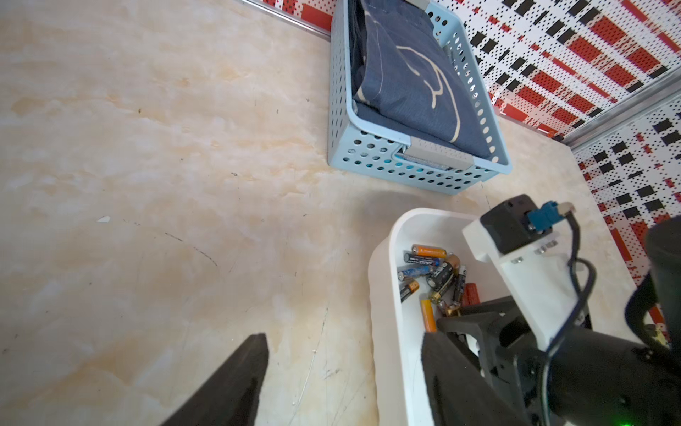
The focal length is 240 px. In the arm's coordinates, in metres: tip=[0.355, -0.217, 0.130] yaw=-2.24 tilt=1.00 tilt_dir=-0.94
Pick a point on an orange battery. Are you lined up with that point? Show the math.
Orange battery: pixel (422, 250)
Where the gripper would land if lowered vertically: (286, 345)
Offset right in the image ≈ 0.142 m
Offset up in the image ≈ 0.088 m
Image right, in the arm's axes = (cos(yaw), sin(yaw)) = (cos(-2.24), sin(-2.24)) = (-0.620, -0.784)
Image up, in the arm's axes = (-sin(yaw), cos(yaw)) = (0.784, -0.620)
Move = offset right · image right + offset up · image up = 0.142 · (-0.620, -0.784) + 0.088 · (0.784, -0.620) = (-0.019, -0.166) m
Goal = tip + move = (0.355, -0.217) + (-0.019, -0.166) = (0.336, -0.383) m
Distance to move = √((-0.019)² + (-0.166)²) = 0.167 m
Lined up (within 0.02 m)? 0.167 ≥ 0.02, so no
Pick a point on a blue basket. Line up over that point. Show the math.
Blue basket: pixel (367, 148)
Where the gripper would land if lowered vertically: (286, 345)
Offset right in the image ≈ 0.055 m
Offset up in the image ≈ 0.169 m
Image right, in the arm's axes = (cos(yaw), sin(yaw)) = (cos(-2.24), sin(-2.24)) = (-0.620, -0.784)
Image up, in the arm's axes = (-sin(yaw), cos(yaw)) = (0.784, -0.620)
Move = offset right · image right + offset up · image up = 0.055 · (-0.620, -0.784) + 0.169 · (0.784, -0.620) = (0.098, -0.148) m
Goal = tip + move = (0.355, -0.217) + (0.098, -0.148) = (0.453, -0.365) m
Distance to move = √(0.098² + (-0.148)²) = 0.178 m
Lined up to begin with (within 0.02 m)? 0.178 ≥ 0.02, so no
